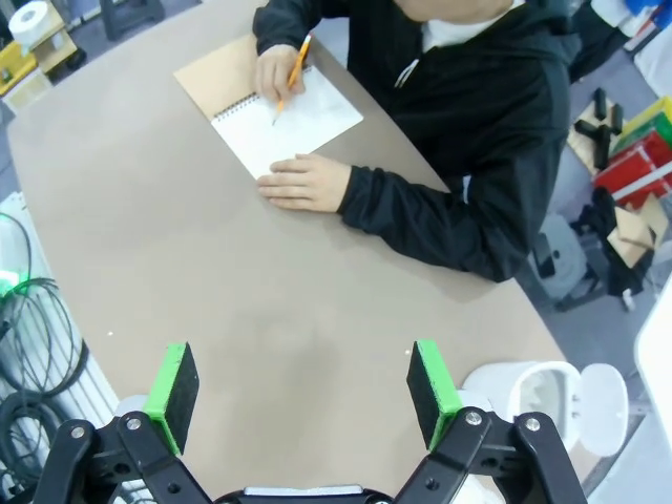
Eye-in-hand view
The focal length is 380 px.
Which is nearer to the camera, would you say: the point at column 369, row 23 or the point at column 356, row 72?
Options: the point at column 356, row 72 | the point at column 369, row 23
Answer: the point at column 369, row 23
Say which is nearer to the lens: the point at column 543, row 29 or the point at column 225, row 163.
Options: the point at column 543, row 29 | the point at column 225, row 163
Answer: the point at column 543, row 29
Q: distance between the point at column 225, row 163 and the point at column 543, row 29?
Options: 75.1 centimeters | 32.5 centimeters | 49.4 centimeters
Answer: 49.4 centimeters
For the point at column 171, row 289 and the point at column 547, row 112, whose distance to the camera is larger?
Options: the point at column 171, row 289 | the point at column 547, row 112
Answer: the point at column 171, row 289
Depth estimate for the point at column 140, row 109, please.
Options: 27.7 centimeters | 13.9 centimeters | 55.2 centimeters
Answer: 55.2 centimeters
